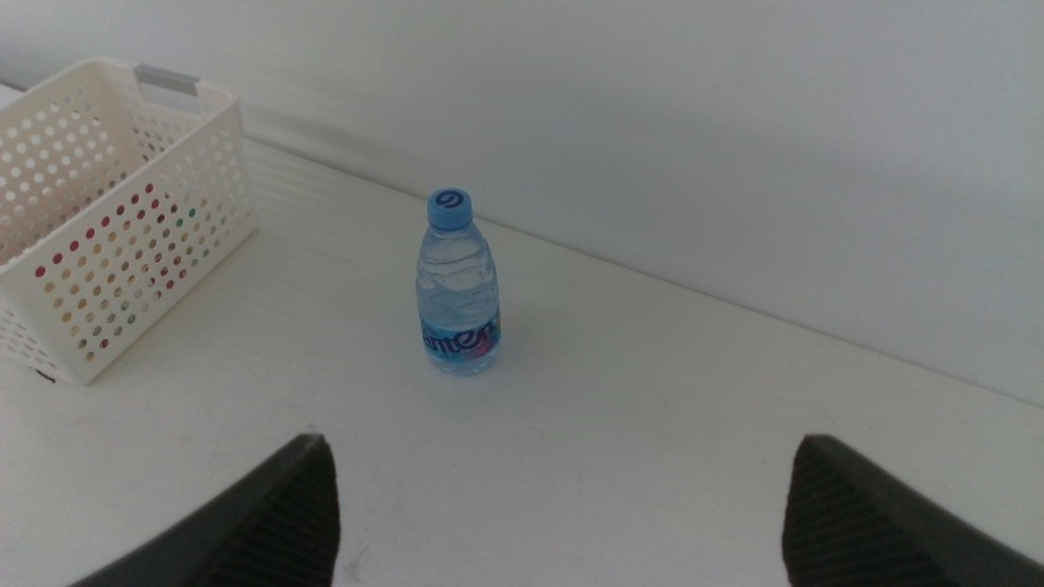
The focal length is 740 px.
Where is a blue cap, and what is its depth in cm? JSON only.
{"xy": [451, 201], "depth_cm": 53.0}
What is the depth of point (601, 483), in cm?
55.2
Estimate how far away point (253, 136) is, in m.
0.868
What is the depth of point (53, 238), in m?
0.522
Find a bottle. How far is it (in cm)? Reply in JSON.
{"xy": [459, 291], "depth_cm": 55.5}
